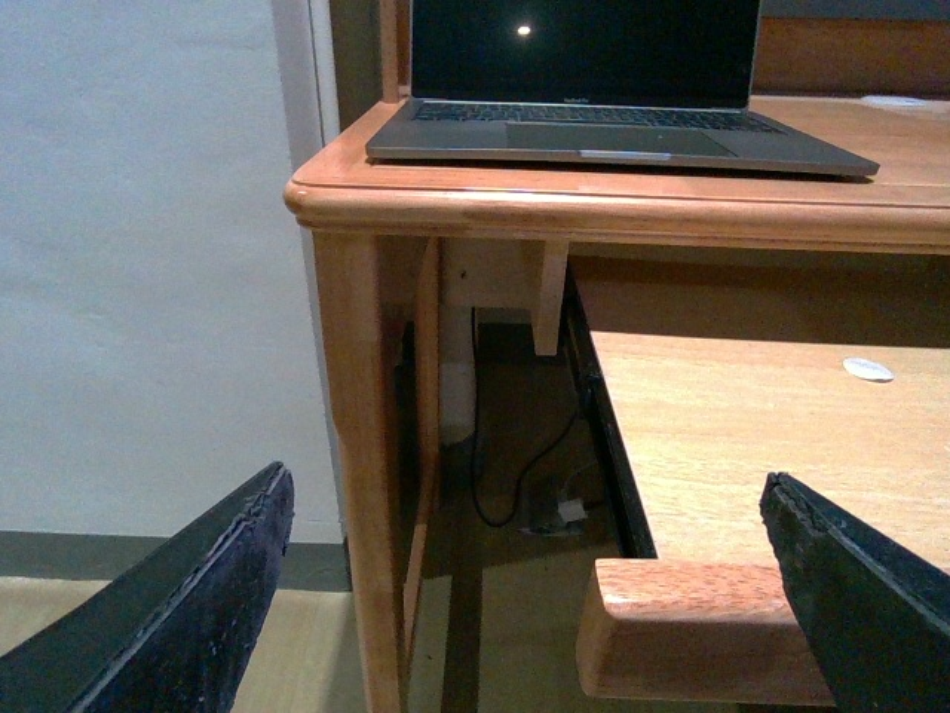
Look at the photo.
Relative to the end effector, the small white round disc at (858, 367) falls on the right.
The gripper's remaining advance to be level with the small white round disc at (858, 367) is eight inches.
